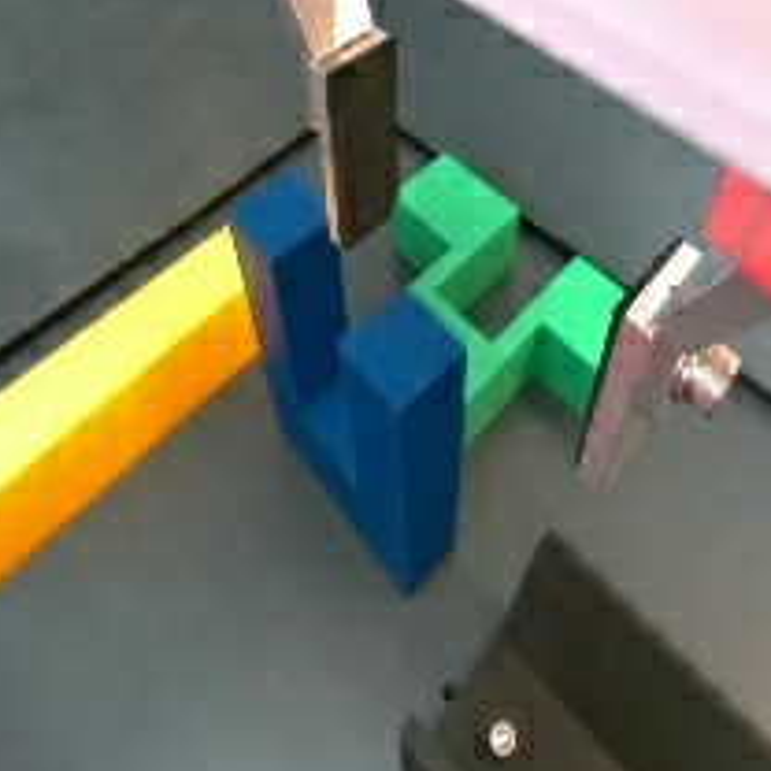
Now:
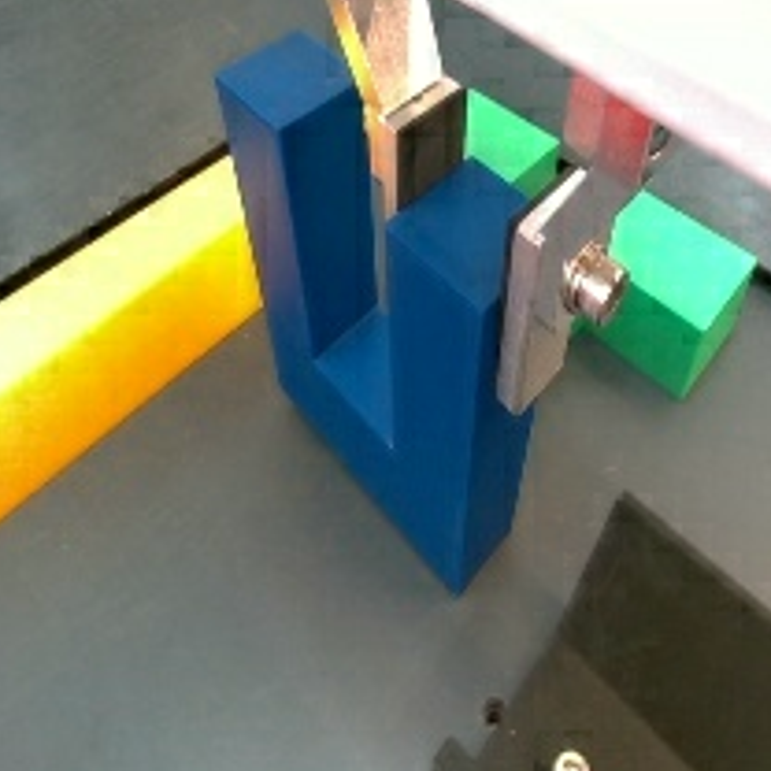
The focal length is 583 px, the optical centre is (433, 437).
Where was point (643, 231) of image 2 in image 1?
[582, 299]
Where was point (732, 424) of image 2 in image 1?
[648, 462]
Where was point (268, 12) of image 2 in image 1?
[267, 68]
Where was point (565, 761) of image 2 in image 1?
[498, 729]
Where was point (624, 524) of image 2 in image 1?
[548, 554]
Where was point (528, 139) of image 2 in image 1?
[494, 202]
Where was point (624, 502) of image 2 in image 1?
[549, 538]
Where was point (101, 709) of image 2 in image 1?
[147, 686]
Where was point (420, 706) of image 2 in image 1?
[392, 686]
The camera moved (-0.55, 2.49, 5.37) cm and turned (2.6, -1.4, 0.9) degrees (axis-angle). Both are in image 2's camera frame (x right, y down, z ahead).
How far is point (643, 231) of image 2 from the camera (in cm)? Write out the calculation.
Match in image 1: (582, 299)
Lens distortion: small, but non-square pixels can throw off triangulation
Depth by eye ≈ 24.6 cm
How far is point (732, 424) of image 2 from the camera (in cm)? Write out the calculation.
Match in image 1: (648, 462)
Lens distortion: small
Corrected for the turn = (648, 462) rotated by (-2.6, 1.4, -0.9) degrees = (666, 485)
Disparity in x = 666 − 732 = -66 px
Pixels from centre = 666 − 433 = 233 px
Depth = (focal length × move right − pixels from centre × move ahead) / disparity = (583 × (-0.55) − 233 × 5.37) / (-66) = (-320.65 − 1251.21) / (-66) = -1571.86 / (-66) = 23.8 cm
